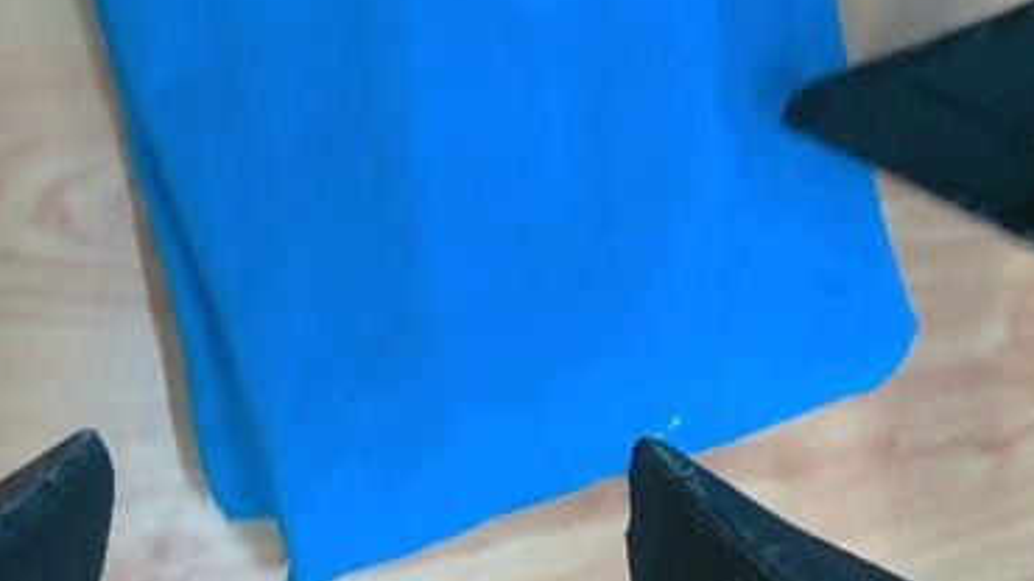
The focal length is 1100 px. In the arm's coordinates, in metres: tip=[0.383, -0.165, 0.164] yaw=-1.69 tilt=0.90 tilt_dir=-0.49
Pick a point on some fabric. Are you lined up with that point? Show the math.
Fabric: pixel (456, 46)
Where the gripper would land if lowered straight down: (132, 373)
Error right in the image ≈ 0.083 m
Error up in the image ≈ 0.088 m
Image right, in the arm's axes = (cos(yaw), sin(yaw)) = (cos(-1.69), sin(-1.69)) = (-0.119, -0.993)
Image up, in the arm's axes = (-sin(yaw), cos(yaw)) = (0.993, -0.119)
Move = error right · image right + error up · image up = 0.083 · (-0.119, -0.993) + 0.088 · (0.993, -0.119) = (0.078, -0.093) m
New position = tip + move = (0.383, -0.165) + (0.078, -0.093) = (0.461, -0.258) m
Distance to move = √(0.078² + (-0.093)²) = 0.121 m
Lined up (within 0.02 m)? 0.121 ≥ 0.02, so no
